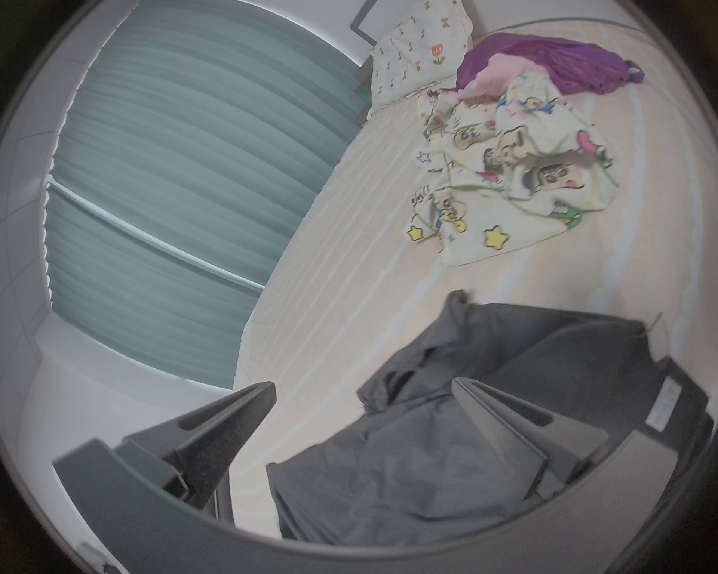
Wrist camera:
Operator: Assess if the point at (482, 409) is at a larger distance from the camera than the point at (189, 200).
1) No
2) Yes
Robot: 1) No
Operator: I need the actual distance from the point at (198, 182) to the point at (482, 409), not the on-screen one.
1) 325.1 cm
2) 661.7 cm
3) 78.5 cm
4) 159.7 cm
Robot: 4) 159.7 cm
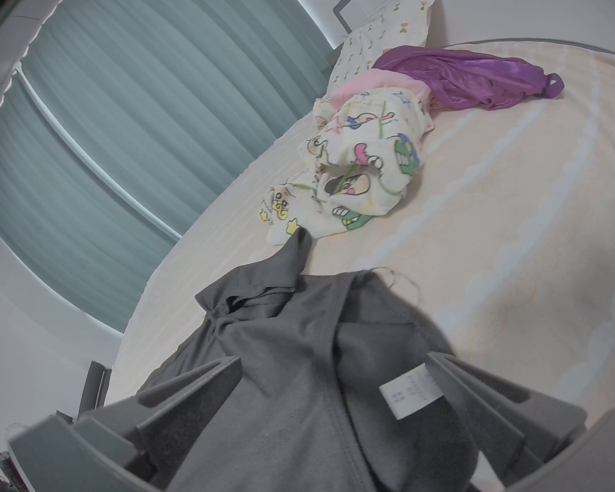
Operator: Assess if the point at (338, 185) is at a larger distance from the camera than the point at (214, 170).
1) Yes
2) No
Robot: 2) No
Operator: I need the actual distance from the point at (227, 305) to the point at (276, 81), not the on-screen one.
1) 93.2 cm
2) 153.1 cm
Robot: 2) 153.1 cm
